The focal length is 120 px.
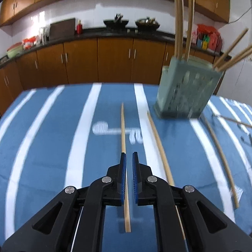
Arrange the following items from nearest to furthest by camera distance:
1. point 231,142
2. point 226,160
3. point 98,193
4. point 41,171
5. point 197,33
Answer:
point 98,193
point 41,171
point 226,160
point 231,142
point 197,33

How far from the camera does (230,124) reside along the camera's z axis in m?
0.280

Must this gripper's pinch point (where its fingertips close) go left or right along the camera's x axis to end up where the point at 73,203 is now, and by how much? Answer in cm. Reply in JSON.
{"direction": "left", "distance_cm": 3.6}

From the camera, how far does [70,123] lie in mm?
241

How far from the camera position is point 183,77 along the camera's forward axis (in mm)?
189

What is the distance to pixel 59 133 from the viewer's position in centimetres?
22.0

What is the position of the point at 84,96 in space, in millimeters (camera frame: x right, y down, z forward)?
(-117, -84, 316)

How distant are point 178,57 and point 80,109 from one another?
0.787ft

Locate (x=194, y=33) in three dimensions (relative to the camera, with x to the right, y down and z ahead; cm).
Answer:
(110.5, -150.6, 125.5)

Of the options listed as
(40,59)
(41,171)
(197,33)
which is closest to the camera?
(41,171)

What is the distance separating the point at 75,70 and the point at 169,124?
1.315m

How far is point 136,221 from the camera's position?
123 mm

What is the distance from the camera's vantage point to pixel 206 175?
170 millimetres

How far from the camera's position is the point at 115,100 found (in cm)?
30.8

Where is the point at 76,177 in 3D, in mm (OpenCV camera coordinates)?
(-77, 79, 163)

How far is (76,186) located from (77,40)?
4.363 feet

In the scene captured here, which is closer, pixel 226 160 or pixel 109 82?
pixel 226 160

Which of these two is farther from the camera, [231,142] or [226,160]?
[231,142]

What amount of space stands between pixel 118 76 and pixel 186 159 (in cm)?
131.7

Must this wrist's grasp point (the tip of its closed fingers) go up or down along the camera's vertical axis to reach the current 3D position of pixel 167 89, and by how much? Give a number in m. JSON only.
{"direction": "up", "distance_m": 0.105}

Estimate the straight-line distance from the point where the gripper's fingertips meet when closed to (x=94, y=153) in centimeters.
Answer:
8.9

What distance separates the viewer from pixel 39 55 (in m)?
0.934

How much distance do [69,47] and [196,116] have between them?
52.44 inches

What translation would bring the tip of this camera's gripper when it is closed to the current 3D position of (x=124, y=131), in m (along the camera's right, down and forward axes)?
(-0.005, -0.024, 0.106)

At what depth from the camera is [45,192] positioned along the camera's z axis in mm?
134

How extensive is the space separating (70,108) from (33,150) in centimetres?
14.1

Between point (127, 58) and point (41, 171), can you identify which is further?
point (127, 58)
